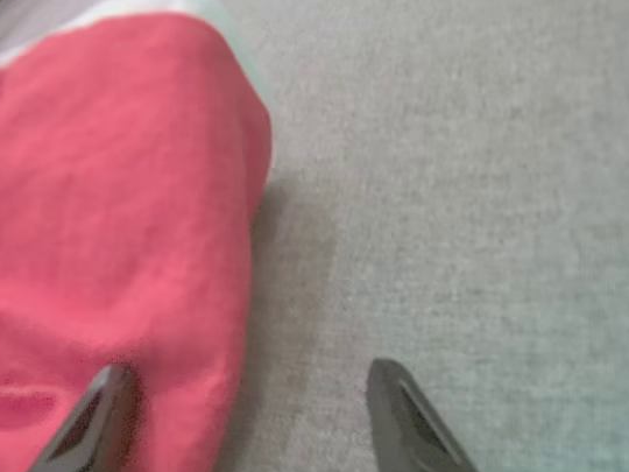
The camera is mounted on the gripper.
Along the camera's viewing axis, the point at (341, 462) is 93 mm out.
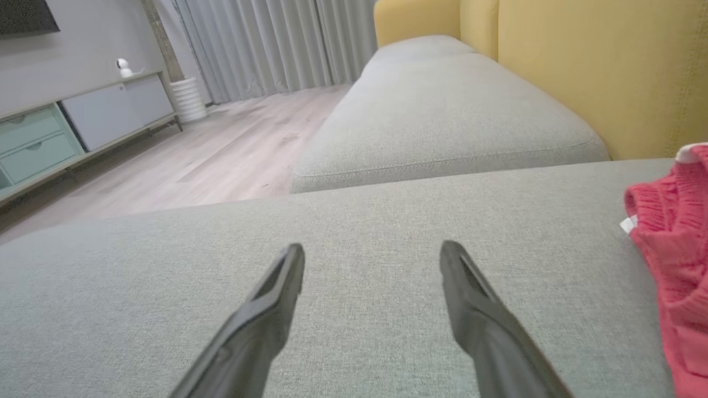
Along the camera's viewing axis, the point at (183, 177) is 1830 mm out.
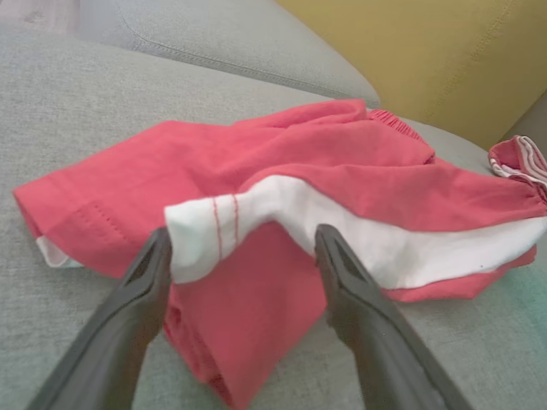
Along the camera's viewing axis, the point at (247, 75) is 570 mm out.
